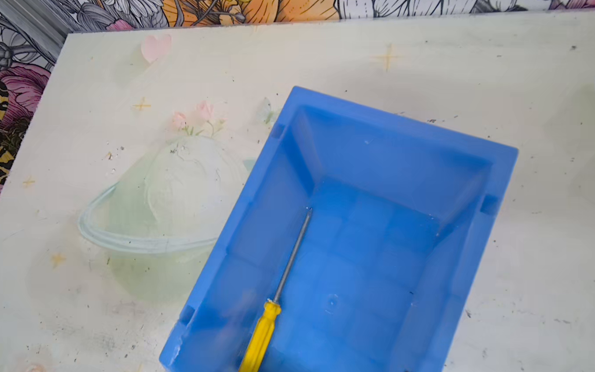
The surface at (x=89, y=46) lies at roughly 492 millimeters from the camera.
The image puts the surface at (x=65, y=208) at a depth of 390 millimeters.
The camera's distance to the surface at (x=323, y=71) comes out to 370 millimeters.
